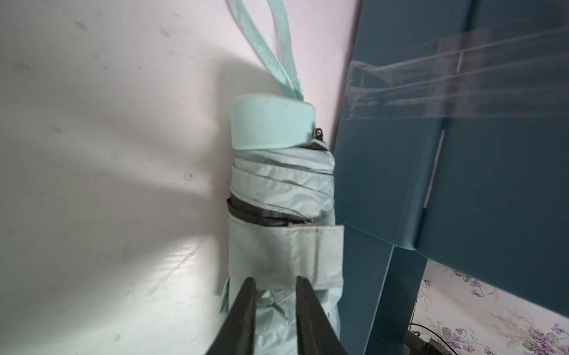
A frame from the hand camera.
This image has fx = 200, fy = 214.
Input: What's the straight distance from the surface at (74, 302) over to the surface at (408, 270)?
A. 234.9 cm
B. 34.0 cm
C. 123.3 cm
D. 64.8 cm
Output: B.
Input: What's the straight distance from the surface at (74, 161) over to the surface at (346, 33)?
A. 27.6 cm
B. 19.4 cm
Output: B.
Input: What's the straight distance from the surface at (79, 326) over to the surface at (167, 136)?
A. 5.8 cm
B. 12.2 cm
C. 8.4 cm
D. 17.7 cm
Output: C.
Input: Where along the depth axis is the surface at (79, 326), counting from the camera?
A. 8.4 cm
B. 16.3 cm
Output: A.
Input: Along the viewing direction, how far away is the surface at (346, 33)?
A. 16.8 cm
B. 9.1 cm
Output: A.
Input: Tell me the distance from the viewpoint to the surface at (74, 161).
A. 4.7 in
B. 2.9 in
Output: B.
